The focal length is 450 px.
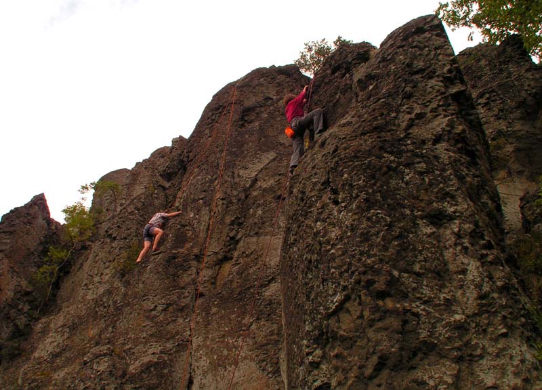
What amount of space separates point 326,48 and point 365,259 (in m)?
23.1

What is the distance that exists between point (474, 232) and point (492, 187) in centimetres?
150

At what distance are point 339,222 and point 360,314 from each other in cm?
136

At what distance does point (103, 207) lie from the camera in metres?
17.5

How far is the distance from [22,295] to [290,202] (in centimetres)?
1066

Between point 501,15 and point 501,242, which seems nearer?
point 501,242

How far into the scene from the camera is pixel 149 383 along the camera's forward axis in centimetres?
942

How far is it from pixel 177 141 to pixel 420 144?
36.8 ft

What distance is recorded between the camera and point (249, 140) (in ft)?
44.6

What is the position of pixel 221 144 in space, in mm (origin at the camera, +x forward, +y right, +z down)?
(13773, -1517, -1570)

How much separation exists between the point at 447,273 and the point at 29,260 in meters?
14.3

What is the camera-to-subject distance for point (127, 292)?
37.6ft

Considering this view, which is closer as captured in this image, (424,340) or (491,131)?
(424,340)

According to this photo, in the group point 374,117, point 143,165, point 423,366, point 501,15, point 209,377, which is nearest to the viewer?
point 423,366

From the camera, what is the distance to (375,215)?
19.2ft

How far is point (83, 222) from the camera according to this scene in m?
16.0

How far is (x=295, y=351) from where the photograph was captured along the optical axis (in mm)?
6156

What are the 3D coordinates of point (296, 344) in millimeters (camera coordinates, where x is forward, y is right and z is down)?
(6148, 350, 2065)

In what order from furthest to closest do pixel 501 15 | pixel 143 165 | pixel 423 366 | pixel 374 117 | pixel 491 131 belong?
pixel 143 165
pixel 501 15
pixel 491 131
pixel 374 117
pixel 423 366

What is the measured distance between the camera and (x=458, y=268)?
5.30 m

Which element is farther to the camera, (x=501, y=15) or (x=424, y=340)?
(x=501, y=15)

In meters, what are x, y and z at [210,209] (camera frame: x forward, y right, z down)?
(12.15, -1.65, 0.41)

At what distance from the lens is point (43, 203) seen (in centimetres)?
1705
